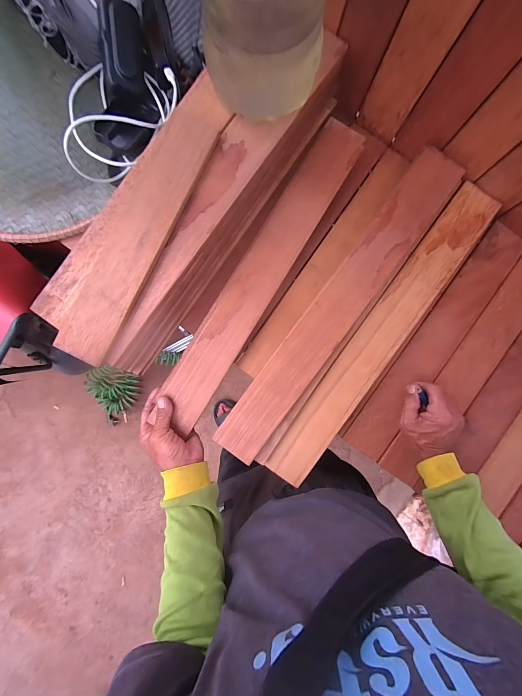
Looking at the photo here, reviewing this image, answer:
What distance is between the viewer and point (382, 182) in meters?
0.446

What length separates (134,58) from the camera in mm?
380

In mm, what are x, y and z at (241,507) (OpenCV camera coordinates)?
(-31, 260, 466)

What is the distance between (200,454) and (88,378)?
1.049 metres

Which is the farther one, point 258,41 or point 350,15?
point 350,15

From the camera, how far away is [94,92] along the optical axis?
0.391 meters

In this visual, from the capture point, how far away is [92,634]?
1321 millimetres

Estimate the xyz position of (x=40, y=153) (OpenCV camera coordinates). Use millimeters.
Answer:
(-301, -265, 390)

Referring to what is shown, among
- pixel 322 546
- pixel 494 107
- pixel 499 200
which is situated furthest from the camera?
pixel 499 200

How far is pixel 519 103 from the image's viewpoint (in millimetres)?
326

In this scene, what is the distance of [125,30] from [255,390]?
50.0cm

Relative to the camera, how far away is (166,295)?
1.216 feet

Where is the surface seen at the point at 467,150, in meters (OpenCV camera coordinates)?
(0.286, -0.274, 0.397)

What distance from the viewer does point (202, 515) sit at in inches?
14.65

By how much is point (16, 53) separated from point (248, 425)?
54.4 centimetres

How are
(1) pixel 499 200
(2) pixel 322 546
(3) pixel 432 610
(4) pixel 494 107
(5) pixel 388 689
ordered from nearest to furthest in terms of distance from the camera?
(5) pixel 388 689 < (3) pixel 432 610 < (2) pixel 322 546 < (4) pixel 494 107 < (1) pixel 499 200

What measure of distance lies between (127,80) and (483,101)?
452 millimetres

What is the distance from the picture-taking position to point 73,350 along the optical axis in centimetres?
35.4

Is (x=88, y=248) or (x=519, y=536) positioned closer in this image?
(x=88, y=248)

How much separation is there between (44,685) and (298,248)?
7.312 ft

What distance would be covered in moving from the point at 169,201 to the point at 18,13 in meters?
0.274

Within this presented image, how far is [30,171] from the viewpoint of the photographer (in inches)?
15.88
